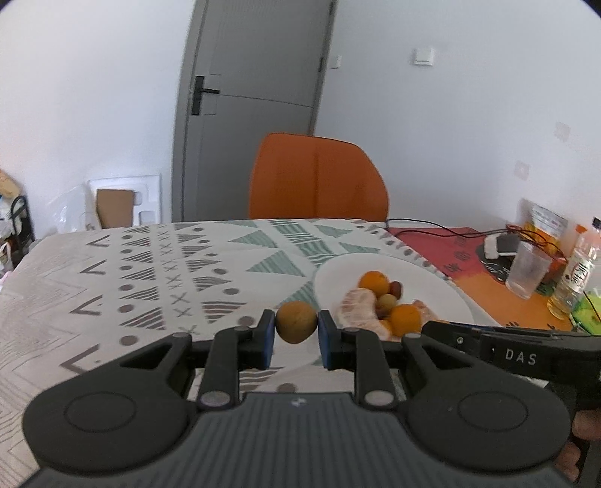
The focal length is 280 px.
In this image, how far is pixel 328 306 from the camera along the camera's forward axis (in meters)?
0.287

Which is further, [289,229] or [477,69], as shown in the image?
[477,69]

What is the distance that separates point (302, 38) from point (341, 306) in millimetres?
1777

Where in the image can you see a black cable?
(442, 227)

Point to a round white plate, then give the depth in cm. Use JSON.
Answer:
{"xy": [443, 297], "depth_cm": 34.4}

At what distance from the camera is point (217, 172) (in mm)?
1605

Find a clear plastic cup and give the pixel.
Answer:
(528,271)

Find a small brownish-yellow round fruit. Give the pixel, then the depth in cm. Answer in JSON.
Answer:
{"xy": [296, 322], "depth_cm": 13.7}

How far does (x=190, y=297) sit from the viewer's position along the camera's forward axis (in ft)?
0.983

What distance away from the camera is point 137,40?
1.007m

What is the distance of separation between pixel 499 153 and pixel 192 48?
1.559 meters

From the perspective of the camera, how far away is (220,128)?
148.6 centimetres

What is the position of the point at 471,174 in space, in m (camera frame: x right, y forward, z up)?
(0.613, 0.822, 0.270)

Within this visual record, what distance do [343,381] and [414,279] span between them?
0.671ft

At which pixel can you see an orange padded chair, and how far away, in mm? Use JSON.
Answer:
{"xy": [317, 176], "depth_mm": 859}

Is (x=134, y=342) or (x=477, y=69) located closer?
(x=134, y=342)

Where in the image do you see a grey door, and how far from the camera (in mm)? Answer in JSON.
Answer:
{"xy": [259, 94], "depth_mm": 1481}

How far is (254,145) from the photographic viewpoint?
1624 millimetres

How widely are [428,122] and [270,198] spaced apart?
74.9 centimetres

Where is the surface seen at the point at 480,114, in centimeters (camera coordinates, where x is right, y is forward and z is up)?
(64.1, 73.8, 48.0)

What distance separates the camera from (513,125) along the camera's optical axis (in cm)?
63.5

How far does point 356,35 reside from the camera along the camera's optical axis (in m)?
1.237
